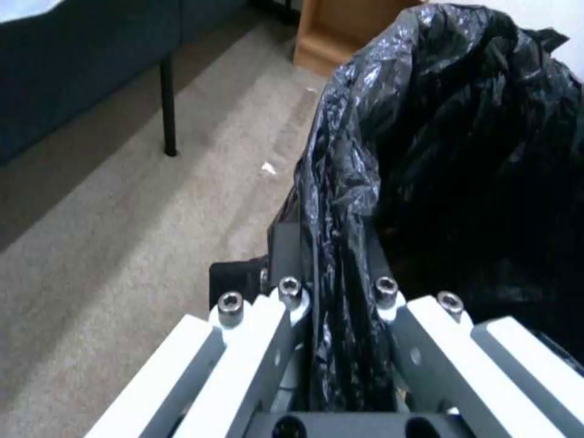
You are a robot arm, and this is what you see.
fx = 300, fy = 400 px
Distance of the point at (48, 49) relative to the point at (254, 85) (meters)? About 0.686 m.
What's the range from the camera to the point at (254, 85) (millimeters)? About 949 mm.
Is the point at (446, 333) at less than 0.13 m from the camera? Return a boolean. True
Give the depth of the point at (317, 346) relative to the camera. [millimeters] About 93 mm.
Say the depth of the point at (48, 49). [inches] About 11.9 in.
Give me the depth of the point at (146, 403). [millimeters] About 62 mm.
